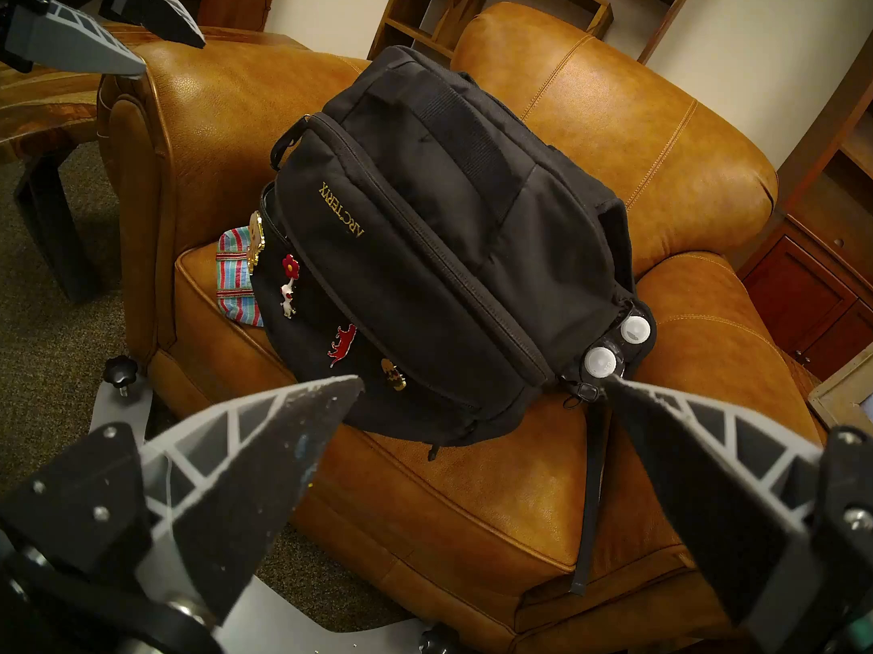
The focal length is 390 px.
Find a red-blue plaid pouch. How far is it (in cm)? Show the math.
Position in the image: (238, 302)
Opposite edges: (228, 231), (241, 323)
Apparent size = sqrt((241 - 228)^2 + (323 - 231)^2) = 93 px
Actual size: about 9.4 cm
Distance from the camera = focal length * actual size / apparent size = 390 * 9.4 / 93 = 39.4 cm
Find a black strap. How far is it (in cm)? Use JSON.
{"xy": [595, 418], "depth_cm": 50.6}
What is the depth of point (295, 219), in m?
0.25
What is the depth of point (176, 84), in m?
0.35
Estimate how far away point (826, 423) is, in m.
0.56
